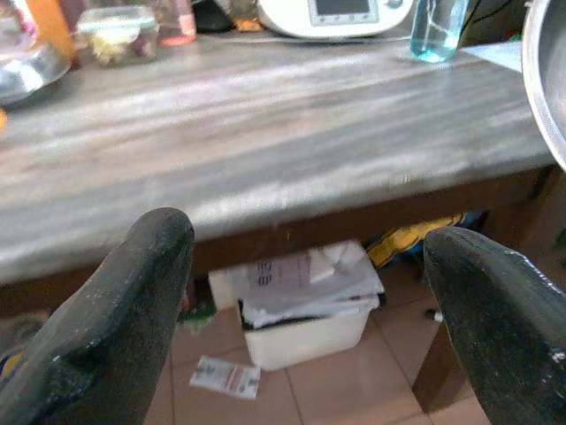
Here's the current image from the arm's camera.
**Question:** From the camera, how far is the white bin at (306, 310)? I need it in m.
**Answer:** 0.732 metres.

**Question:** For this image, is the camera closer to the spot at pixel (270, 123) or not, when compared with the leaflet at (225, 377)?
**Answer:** Yes.

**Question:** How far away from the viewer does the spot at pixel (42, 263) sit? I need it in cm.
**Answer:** 21.3 centimetres.

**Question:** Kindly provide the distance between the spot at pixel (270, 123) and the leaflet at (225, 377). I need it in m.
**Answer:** 0.714 metres.

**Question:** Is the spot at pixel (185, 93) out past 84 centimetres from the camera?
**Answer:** No.

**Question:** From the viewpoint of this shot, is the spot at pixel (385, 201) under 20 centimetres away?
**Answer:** No.

